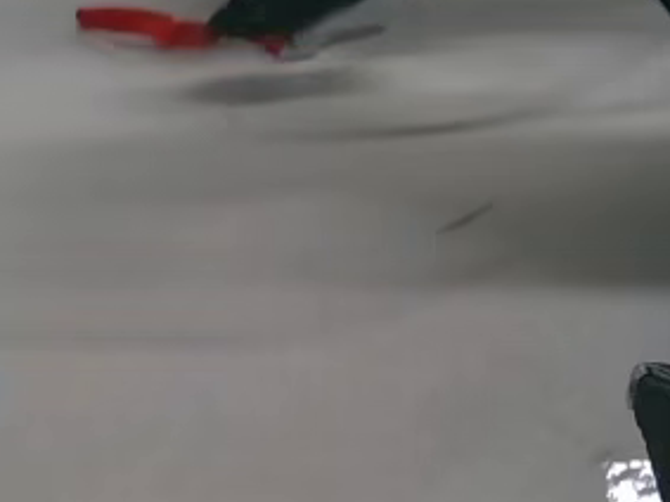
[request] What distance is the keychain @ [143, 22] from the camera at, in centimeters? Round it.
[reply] 42 centimeters
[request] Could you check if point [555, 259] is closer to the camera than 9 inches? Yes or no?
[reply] no
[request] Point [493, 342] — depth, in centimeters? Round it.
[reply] 28 centimeters
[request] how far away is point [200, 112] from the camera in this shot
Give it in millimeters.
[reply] 370 millimeters
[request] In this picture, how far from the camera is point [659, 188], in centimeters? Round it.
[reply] 33 centimeters
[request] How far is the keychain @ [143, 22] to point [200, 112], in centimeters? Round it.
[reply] 7 centimeters
